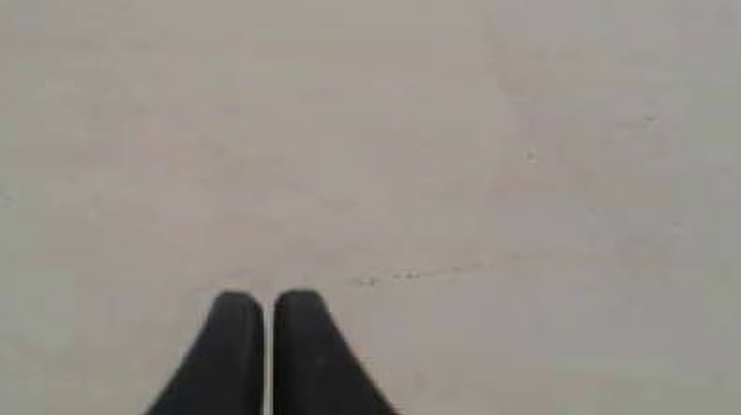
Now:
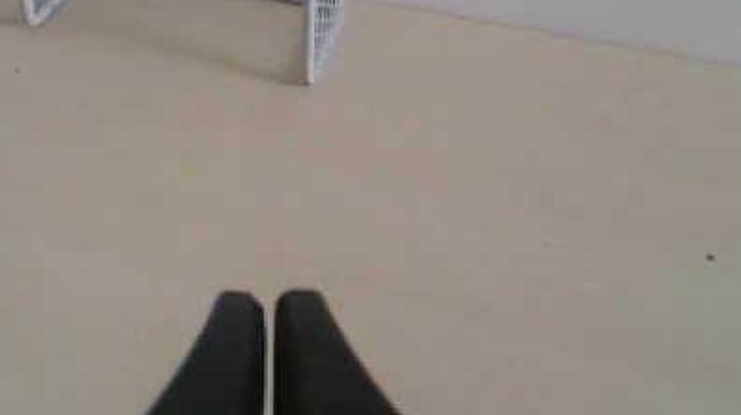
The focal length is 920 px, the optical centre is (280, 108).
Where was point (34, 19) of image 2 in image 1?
out of view
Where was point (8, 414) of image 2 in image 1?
out of view
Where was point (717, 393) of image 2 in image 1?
[400, 70]
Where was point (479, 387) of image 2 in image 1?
[191, 95]
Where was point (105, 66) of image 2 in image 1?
out of view
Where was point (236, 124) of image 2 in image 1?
out of view
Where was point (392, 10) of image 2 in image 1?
out of view
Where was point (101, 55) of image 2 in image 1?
out of view
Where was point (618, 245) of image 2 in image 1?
out of view
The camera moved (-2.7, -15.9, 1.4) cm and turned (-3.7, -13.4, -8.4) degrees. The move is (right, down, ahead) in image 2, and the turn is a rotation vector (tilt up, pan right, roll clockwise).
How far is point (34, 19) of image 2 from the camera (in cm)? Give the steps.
In image 1: out of view, so can't triangulate
Estimated depth ≈ 61.8 cm
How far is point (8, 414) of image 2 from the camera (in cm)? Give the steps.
In image 1: out of view, so can't triangulate
Estimated depth ≈ 40.8 cm
